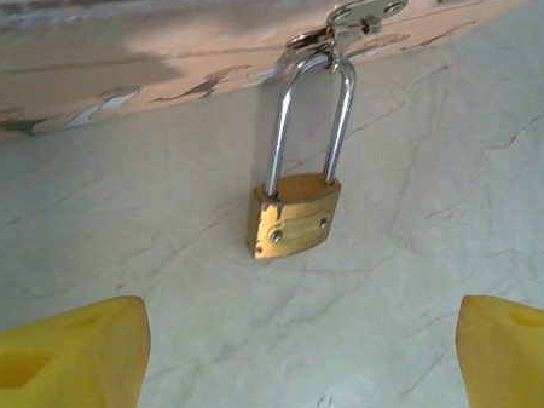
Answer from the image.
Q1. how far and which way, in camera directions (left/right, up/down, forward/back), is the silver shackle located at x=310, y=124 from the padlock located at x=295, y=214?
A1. 0.5 cm right, 3.1 cm up and 3.4 cm forward.

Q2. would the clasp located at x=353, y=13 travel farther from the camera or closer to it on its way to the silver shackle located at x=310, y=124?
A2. Farther.

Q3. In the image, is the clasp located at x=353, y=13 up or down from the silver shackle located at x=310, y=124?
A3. Up.

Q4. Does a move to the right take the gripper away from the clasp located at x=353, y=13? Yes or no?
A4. No.

